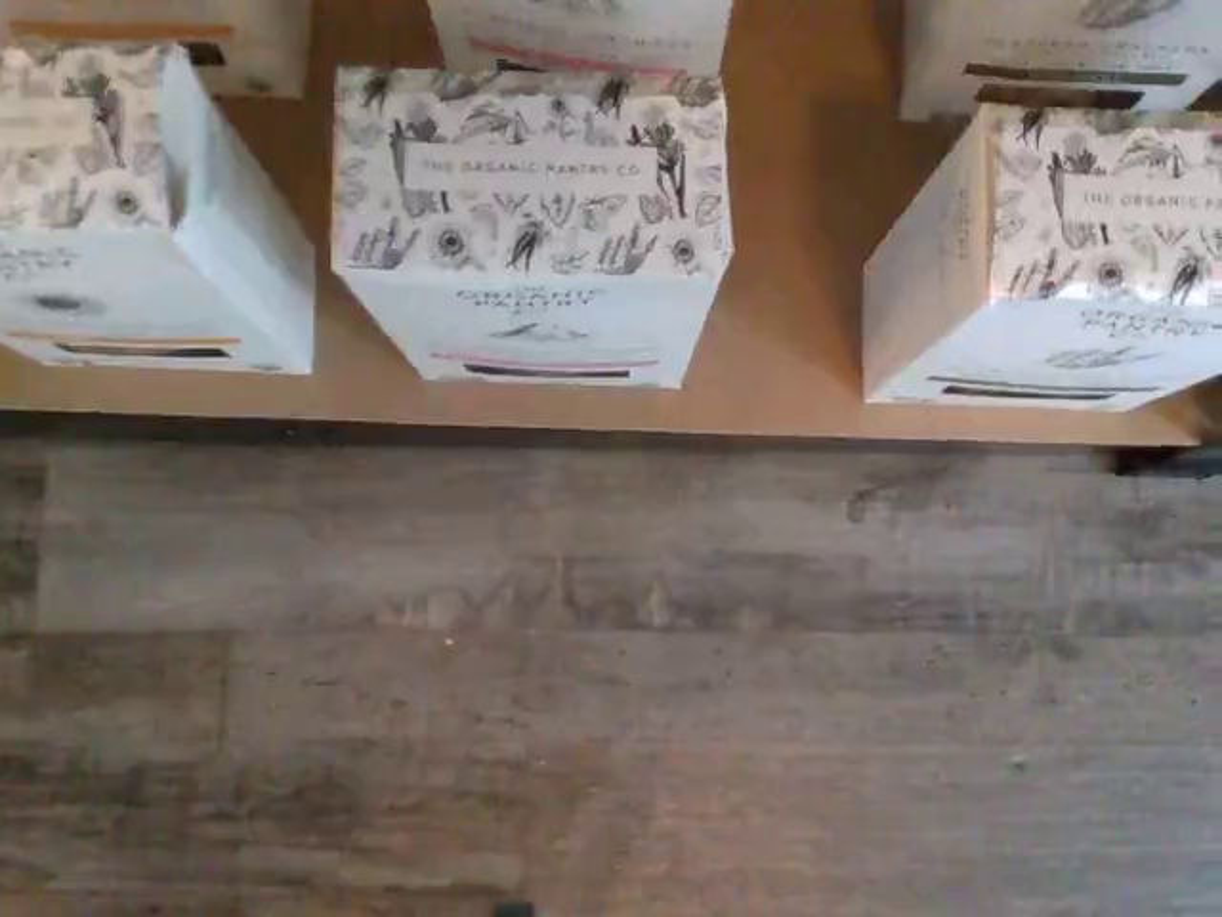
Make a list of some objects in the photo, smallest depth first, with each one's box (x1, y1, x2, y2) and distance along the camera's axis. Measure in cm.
white patterned box: [0, 46, 315, 373]; 34.7 cm
white patterned box: [863, 105, 1222, 411]; 34.9 cm
white patterned box: [332, 69, 733, 388]; 35.0 cm
white patterned box: [901, 0, 1222, 120]; 48.1 cm

